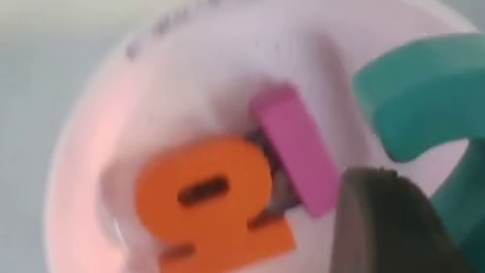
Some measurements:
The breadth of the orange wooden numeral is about 3.2 cm.
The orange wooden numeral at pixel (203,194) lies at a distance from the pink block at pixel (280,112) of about 3.1 cm.
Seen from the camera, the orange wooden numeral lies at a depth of 25.6 cm.
